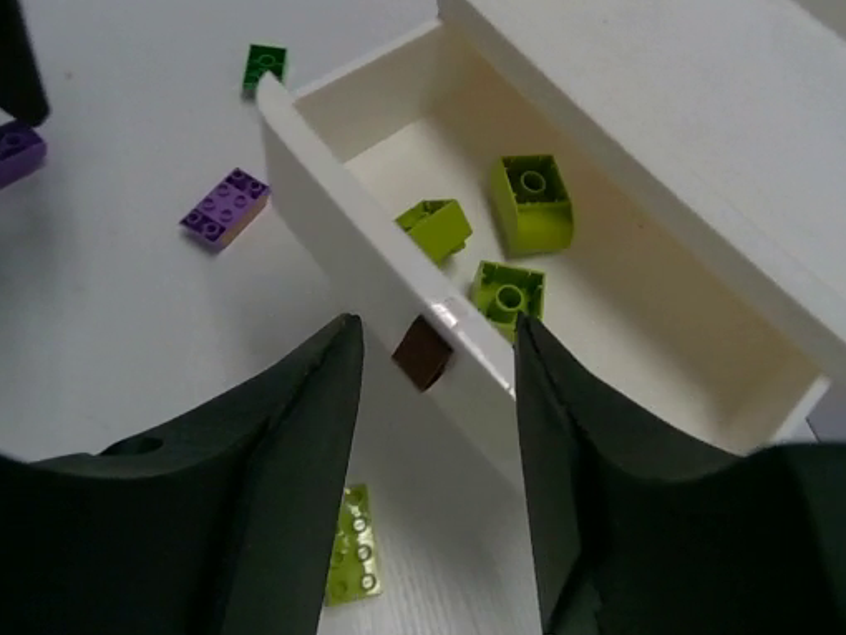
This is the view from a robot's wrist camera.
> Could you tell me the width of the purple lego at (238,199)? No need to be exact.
around 36 millimeters
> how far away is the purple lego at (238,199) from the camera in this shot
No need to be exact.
around 481 millimeters
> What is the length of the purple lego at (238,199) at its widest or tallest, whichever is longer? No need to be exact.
around 62 millimeters
